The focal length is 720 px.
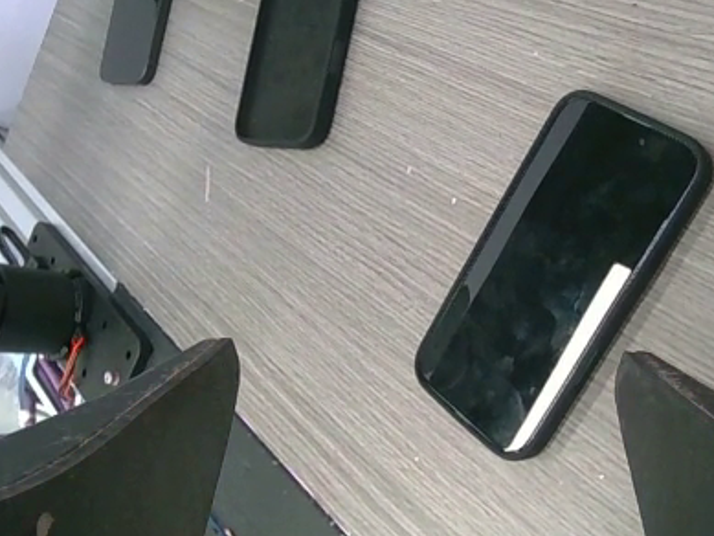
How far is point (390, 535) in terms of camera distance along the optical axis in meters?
0.343

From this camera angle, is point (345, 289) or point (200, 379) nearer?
point (200, 379)

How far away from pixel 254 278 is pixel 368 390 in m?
0.113

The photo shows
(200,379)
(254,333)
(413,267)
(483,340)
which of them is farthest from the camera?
(254,333)

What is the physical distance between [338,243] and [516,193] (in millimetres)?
117

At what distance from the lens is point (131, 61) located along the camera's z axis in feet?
1.832

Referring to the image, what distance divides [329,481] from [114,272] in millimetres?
258

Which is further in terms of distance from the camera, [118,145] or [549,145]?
[118,145]

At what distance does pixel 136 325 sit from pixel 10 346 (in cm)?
8.5

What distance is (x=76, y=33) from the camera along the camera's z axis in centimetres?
64.2

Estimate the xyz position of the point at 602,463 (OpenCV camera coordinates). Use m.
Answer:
(0.098, 0.078, 0.277)

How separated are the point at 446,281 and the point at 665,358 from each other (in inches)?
4.36

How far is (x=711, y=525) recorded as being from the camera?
9.3 centimetres

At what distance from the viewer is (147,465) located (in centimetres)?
10.8

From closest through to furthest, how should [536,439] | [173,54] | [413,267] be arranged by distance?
[536,439] → [413,267] → [173,54]

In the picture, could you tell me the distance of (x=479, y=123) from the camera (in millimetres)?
342

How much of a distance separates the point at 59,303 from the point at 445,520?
33.3 centimetres

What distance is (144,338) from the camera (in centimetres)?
50.0

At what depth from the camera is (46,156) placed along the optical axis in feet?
2.123

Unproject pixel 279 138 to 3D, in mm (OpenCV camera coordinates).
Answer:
(-45, -77, 435)

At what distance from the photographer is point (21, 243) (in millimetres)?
597

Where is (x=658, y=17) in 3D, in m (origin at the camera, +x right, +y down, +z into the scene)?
(0.125, -0.104, 0.288)
